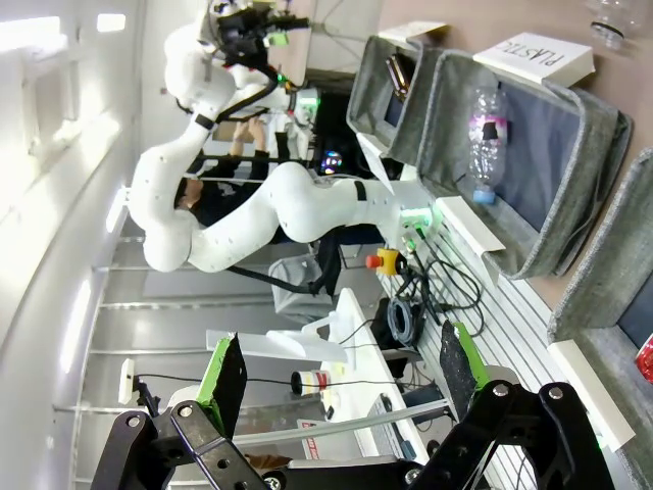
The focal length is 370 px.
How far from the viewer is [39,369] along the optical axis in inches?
80.42

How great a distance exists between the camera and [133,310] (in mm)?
3356

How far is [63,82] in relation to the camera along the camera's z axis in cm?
244.6

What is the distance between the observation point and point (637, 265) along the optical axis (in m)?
0.28

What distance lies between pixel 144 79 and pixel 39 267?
326.1 cm

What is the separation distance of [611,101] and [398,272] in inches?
31.65

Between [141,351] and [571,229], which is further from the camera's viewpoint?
[141,351]

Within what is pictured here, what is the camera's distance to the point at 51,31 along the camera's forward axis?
2.03 meters

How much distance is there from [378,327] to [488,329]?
0.48m

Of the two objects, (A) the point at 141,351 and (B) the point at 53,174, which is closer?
(B) the point at 53,174

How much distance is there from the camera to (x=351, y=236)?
7.974ft

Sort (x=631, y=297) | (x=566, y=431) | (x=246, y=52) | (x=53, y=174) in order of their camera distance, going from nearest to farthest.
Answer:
(x=566, y=431)
(x=631, y=297)
(x=246, y=52)
(x=53, y=174)

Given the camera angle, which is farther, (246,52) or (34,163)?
(34,163)

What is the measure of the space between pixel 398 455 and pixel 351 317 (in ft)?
1.51

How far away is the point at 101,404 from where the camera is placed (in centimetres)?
249.5

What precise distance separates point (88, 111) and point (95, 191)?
0.86 meters

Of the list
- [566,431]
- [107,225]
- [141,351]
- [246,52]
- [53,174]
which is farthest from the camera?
[107,225]

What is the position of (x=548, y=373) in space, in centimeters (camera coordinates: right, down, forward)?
(38.7, 21.6, 55.7)

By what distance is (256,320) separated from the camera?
3.75m

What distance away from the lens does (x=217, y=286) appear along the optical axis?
12.982ft

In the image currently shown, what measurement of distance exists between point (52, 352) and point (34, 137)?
67.01 inches

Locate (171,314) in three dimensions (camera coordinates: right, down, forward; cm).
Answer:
(-161.3, 63.7, 347.7)

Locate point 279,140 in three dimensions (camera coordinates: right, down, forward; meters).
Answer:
(-0.306, -0.651, 2.083)
